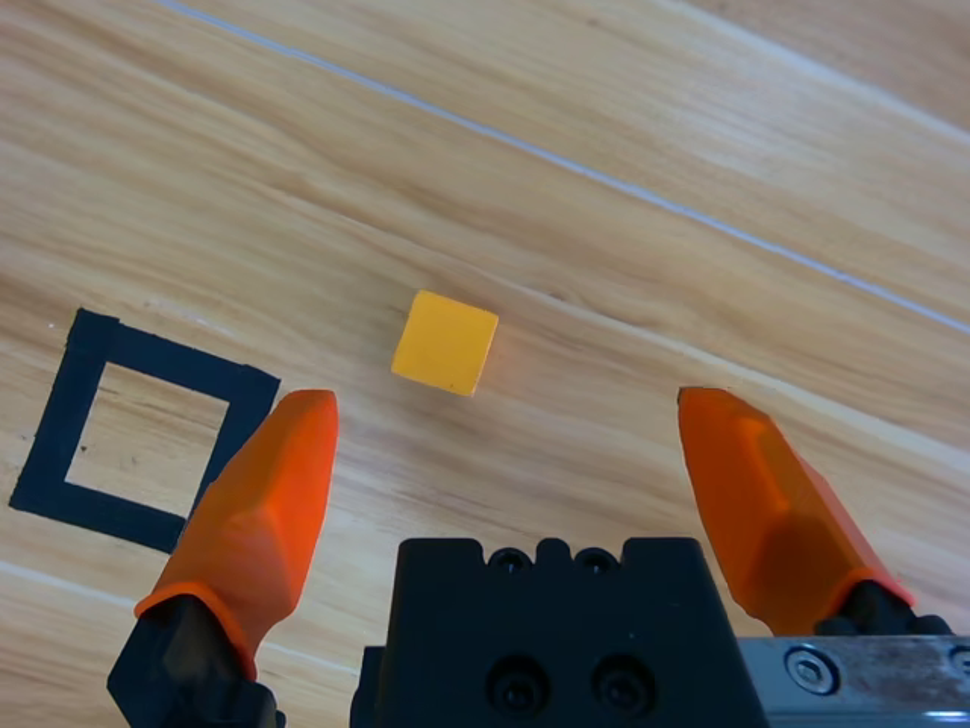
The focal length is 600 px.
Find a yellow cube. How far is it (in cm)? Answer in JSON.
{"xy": [446, 340], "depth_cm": 26.7}
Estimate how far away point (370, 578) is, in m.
0.306
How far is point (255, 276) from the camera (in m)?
0.295
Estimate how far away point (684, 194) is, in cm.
31.4
